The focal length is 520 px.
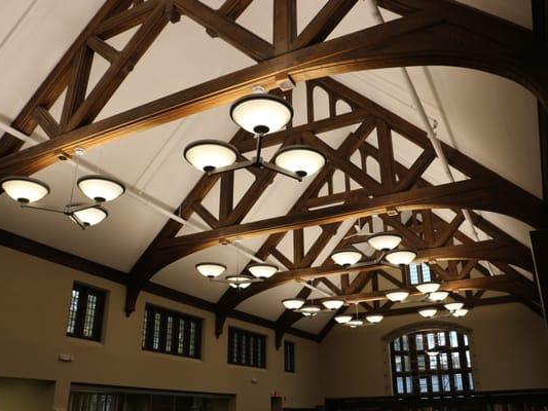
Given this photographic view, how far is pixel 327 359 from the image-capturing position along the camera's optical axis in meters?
16.0

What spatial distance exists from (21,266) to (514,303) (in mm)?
12031

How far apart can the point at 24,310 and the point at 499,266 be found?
9.16 meters

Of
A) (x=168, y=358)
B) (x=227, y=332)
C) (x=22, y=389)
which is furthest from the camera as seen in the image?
(x=227, y=332)

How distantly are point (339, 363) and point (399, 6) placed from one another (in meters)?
12.8

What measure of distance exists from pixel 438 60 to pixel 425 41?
7.1 inches

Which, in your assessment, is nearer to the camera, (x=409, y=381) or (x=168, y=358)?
(x=168, y=358)

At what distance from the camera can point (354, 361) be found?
15.5m

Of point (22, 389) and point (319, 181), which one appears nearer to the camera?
point (22, 389)

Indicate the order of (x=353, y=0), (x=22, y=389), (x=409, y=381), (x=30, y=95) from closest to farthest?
(x=353, y=0), (x=30, y=95), (x=22, y=389), (x=409, y=381)

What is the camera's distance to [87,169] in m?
7.46

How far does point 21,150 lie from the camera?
649 cm

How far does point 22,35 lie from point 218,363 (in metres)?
7.95

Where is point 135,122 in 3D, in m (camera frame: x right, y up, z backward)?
(-1.37, 0.82, -5.18)

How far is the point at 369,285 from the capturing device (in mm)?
15481

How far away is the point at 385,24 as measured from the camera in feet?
13.4

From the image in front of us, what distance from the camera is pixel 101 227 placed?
8584 mm

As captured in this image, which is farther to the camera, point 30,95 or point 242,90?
point 30,95

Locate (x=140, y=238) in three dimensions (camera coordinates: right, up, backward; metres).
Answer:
(-2.36, -0.59, -9.28)

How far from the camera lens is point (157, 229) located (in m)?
9.38

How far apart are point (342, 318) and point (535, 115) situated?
786cm

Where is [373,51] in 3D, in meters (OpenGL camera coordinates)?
(0.78, 1.21, -4.10)

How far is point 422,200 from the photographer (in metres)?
7.00
